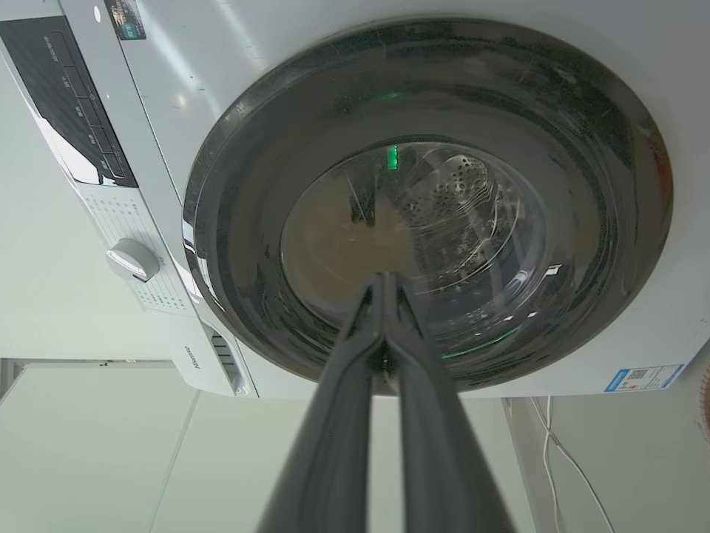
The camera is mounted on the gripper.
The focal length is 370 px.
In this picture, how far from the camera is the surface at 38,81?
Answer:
Approximately 13.5 inches
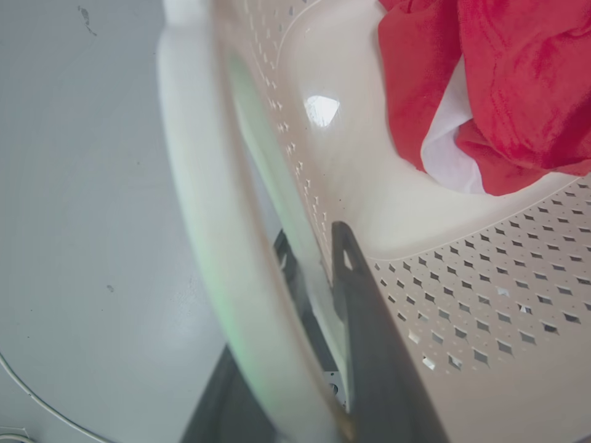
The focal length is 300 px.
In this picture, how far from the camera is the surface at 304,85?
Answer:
Approximately 9.0 inches
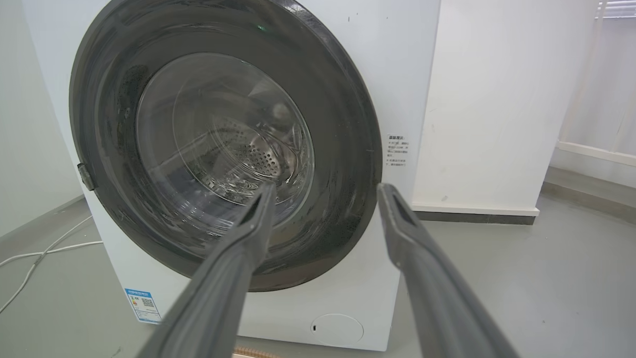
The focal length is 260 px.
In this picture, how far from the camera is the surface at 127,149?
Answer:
Approximately 16.7 inches
